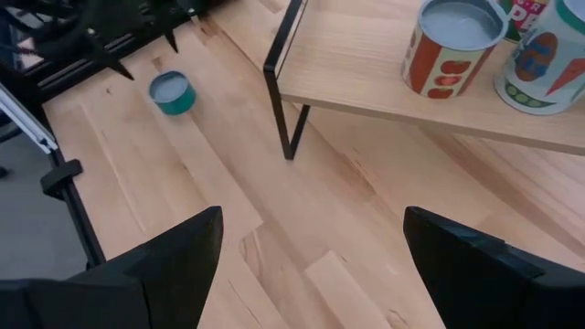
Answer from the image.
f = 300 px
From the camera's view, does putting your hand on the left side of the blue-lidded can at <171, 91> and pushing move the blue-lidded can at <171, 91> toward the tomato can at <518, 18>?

yes

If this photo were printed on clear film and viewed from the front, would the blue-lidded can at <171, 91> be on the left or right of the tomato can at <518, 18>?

left

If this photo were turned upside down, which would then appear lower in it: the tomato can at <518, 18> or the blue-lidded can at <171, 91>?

the tomato can

